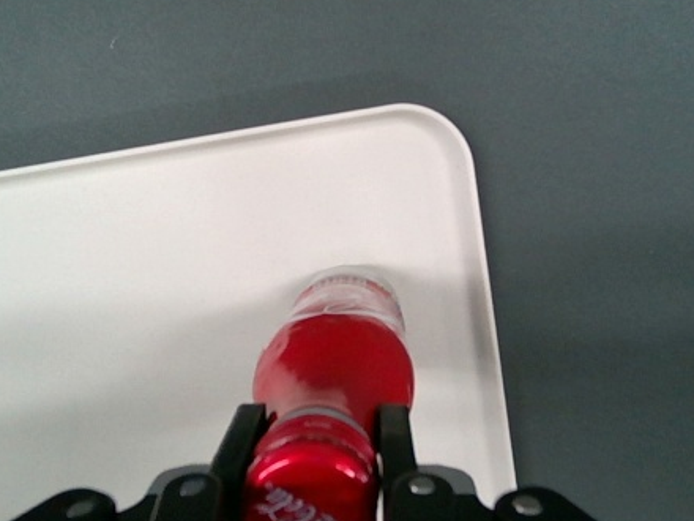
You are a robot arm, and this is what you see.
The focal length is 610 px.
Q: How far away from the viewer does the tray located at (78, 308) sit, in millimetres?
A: Maybe 306 millimetres.
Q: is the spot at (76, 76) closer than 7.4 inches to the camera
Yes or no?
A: no
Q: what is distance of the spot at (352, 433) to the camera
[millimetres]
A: Roughly 131 millimetres.
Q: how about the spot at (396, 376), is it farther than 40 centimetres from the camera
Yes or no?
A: no
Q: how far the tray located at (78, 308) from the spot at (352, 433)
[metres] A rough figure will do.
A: My estimate is 0.22 metres.
